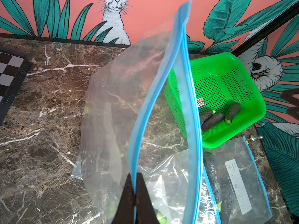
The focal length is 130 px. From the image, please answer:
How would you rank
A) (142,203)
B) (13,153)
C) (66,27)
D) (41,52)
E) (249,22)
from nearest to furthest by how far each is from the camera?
1. (142,203)
2. (13,153)
3. (41,52)
4. (66,27)
5. (249,22)

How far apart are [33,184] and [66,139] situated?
11.5cm

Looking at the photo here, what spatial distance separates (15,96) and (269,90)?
3.220ft

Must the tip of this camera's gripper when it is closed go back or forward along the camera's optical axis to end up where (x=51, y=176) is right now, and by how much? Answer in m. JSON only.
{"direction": "forward", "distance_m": 0.195}

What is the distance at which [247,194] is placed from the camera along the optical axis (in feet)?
1.604

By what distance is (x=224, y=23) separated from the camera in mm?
561

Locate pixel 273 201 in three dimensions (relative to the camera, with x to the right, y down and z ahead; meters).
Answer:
(0.459, 0.313, 0.537)

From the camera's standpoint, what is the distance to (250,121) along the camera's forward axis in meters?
0.478

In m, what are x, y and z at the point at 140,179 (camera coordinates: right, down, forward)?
(-0.007, 0.043, 0.086)

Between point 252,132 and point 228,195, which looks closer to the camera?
point 228,195

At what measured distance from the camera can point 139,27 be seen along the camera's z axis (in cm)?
47.3

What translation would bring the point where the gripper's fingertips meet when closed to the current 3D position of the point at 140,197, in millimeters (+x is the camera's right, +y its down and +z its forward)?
(6, -3, -25)

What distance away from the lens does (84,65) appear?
0.402 meters

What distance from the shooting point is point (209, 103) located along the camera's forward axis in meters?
0.557

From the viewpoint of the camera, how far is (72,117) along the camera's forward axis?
0.346 m

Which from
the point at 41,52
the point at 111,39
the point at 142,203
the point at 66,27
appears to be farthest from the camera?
the point at 111,39

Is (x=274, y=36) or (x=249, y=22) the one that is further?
(x=274, y=36)

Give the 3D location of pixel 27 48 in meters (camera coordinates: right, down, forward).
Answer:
(-0.383, -0.187, 0.346)

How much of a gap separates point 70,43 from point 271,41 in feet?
2.817

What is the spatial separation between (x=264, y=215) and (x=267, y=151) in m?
0.284

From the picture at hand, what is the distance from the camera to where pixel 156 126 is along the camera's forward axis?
439 mm

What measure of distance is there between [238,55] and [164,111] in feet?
1.977

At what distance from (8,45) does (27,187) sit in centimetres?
38.7

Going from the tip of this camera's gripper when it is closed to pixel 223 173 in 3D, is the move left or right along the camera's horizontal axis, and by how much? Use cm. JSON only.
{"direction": "right", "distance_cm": 24.5}

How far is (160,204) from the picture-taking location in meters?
0.374

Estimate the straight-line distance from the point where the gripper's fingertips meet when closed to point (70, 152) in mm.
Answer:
308

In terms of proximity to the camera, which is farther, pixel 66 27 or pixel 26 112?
pixel 66 27
